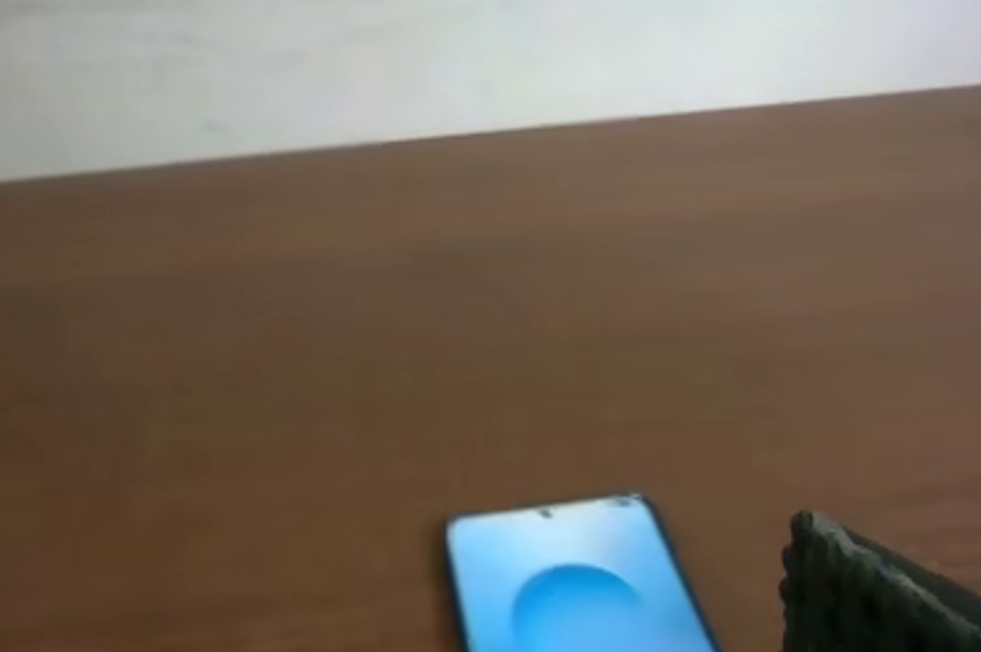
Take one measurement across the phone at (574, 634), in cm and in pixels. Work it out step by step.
Real span ≈ 7.4 cm
Edges: (468, 649), (701, 617)
Apparent span = sqrt((701 - 468)^2 + (649 - 617)^2) = 235 px
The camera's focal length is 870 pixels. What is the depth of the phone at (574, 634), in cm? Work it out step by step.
Depth = focal length * real span / apparent span = 870 * 7.4 / 235 = 27.4 cm
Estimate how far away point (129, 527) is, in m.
0.326
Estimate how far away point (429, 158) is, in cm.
59.0
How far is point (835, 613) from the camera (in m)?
0.086
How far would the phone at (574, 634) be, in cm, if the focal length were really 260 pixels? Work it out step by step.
Depth = focal length * real span / apparent span = 260 * 7.4 / 235 = 8.2 cm
